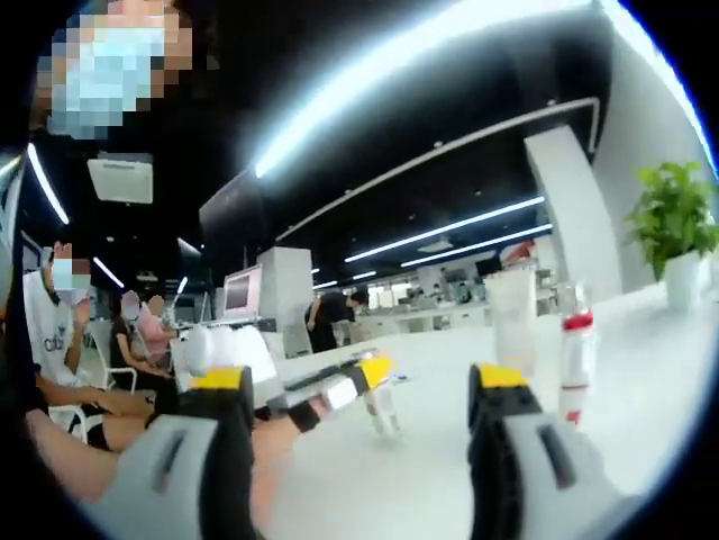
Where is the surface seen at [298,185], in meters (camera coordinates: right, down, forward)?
(-0.900, -1.211, 3.300)

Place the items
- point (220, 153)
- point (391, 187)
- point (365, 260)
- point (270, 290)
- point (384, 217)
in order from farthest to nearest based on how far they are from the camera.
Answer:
point (365, 260), point (270, 290), point (384, 217), point (391, 187), point (220, 153)

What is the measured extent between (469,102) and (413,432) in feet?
8.813

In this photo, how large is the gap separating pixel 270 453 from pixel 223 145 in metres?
2.803

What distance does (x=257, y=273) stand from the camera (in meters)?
1.022

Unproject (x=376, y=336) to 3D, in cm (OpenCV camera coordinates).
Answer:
(25.5, 98.4, 317.4)

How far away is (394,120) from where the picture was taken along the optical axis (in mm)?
2184

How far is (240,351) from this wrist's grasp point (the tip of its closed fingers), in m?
0.108

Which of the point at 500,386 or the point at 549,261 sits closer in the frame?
the point at 500,386

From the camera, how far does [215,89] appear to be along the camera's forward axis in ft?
4.404

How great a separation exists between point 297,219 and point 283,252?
1.222 meters

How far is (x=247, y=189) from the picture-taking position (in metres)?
0.941

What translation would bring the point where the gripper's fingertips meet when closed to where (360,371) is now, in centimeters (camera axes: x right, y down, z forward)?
(-1.0, 4.4, 7.9)

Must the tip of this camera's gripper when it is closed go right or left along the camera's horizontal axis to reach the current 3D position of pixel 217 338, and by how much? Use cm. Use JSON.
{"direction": "left", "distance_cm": 11.7}

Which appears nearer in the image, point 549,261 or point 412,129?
point 412,129

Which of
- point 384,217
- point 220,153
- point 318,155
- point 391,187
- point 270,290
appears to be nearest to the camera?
point 220,153

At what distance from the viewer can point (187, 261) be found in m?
1.442

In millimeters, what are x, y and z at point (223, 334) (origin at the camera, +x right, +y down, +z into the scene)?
(-103, 52, 153)

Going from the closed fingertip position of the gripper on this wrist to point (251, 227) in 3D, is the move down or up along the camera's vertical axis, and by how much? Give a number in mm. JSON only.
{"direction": "up", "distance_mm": 223}

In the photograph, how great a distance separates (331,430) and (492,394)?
29.9 centimetres

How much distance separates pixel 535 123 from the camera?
1.840 metres

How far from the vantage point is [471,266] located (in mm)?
5020

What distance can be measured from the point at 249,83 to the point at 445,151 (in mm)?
2371

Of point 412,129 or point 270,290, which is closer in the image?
point 412,129

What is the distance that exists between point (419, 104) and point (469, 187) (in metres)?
2.010

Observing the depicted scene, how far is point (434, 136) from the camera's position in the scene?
2.391 meters

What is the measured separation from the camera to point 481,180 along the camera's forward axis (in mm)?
3256
